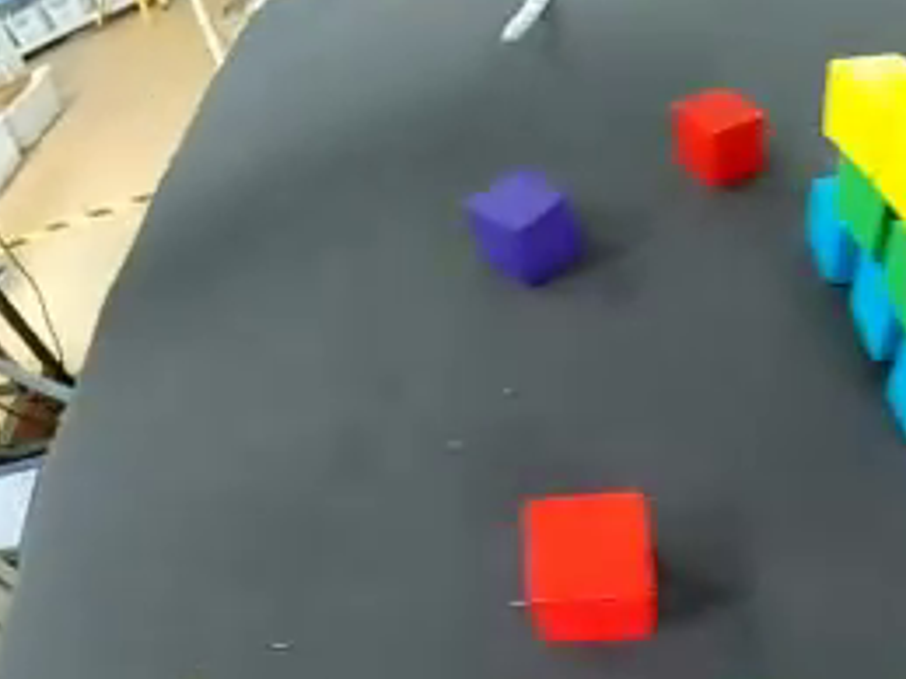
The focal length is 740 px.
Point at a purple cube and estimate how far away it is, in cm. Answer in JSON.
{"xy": [526, 225], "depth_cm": 26.4}
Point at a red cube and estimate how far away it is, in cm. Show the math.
Location: (589, 544)
Edge pixels: (586, 494), (594, 637)
Apparent size = √((594 - 586)² + (637 - 494)²) = 143 px
True size ≈ 3.8 cm
Distance = focal length · true size / apparent size = 740 · 3.8 / 143 = 19.7 cm
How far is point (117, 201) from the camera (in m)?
1.956
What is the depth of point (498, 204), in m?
0.274
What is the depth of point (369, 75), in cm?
42.8
